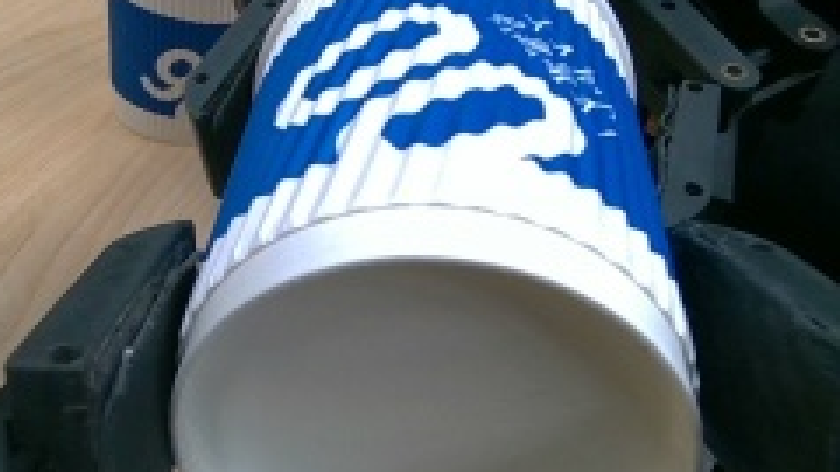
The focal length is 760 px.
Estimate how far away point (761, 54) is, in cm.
15.8
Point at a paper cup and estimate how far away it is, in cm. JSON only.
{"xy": [439, 449], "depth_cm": 7.7}
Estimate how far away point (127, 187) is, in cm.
33.7
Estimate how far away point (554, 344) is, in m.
0.069
